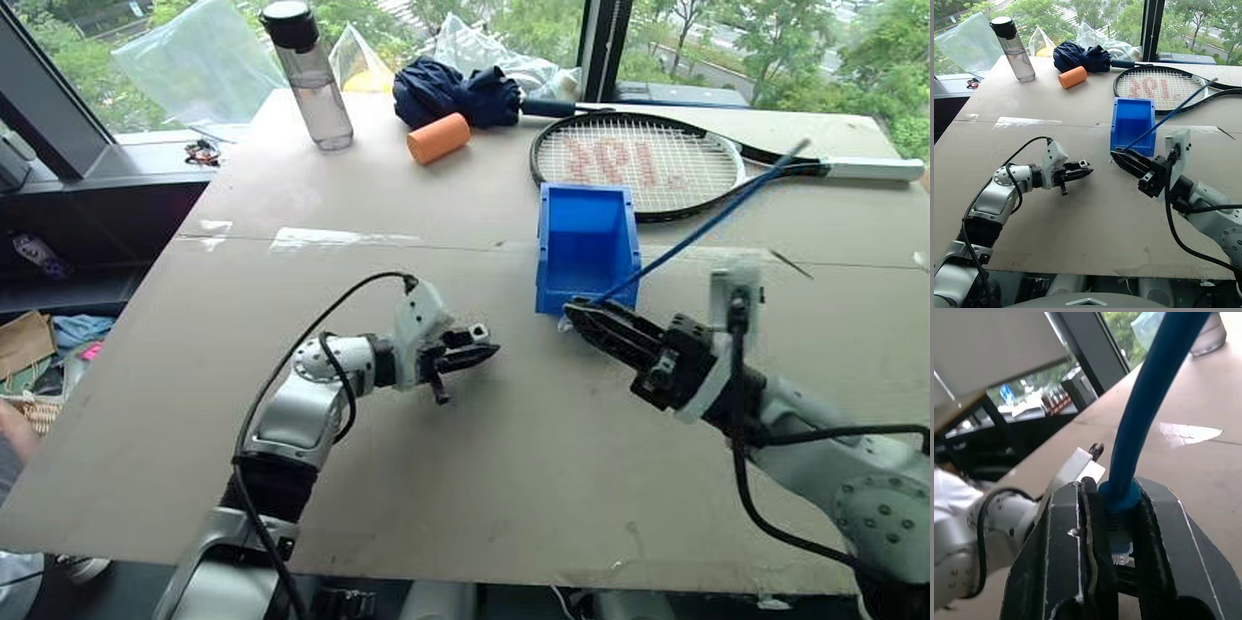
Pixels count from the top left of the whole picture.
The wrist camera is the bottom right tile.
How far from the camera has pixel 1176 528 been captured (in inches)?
2.83

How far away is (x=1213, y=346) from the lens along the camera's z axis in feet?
2.128

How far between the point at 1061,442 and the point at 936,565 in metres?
0.468

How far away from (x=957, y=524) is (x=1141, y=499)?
0.869 feet

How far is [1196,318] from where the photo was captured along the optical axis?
5.8 cm

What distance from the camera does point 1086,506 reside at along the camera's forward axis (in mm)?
79

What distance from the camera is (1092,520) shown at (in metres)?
0.074

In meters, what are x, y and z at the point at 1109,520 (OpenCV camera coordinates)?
(0.005, 0.013, 0.086)

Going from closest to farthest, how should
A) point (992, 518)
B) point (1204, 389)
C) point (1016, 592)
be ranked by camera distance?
point (1016, 592), point (992, 518), point (1204, 389)

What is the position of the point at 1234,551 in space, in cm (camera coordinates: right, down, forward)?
(11.4, 6.6, 28.0)

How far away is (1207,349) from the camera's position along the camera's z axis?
67.0 centimetres

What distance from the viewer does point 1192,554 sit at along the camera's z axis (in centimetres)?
6.7

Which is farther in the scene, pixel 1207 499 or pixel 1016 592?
pixel 1207 499

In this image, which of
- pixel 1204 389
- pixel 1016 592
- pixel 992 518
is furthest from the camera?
pixel 1204 389

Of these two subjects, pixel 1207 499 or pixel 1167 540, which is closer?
pixel 1167 540

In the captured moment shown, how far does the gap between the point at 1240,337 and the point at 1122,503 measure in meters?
0.654

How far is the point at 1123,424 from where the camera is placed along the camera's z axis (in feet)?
0.232

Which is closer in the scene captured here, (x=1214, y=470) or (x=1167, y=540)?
(x=1167, y=540)

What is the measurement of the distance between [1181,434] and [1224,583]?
1.369ft

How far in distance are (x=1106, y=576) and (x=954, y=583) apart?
27.1cm

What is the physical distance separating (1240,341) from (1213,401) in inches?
7.68

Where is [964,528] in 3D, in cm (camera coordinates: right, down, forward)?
(-10.9, 5.6, 30.7)

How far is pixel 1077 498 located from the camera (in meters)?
0.081
